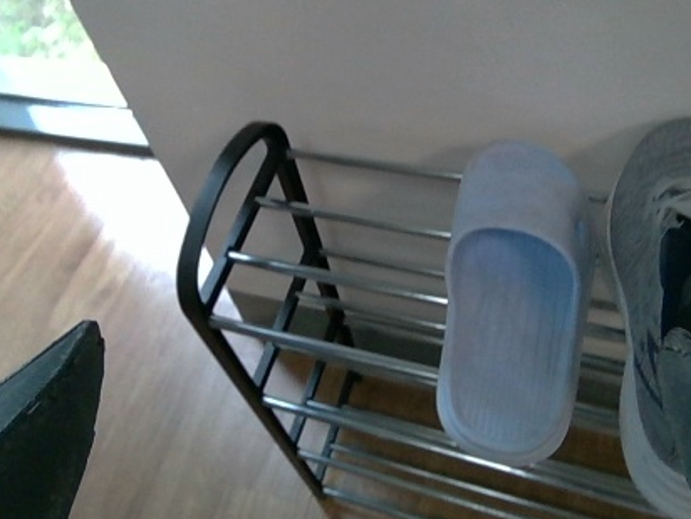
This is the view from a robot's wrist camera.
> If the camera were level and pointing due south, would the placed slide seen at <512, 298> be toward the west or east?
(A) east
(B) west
(B) west
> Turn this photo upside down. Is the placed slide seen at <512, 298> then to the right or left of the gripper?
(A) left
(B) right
(A) left
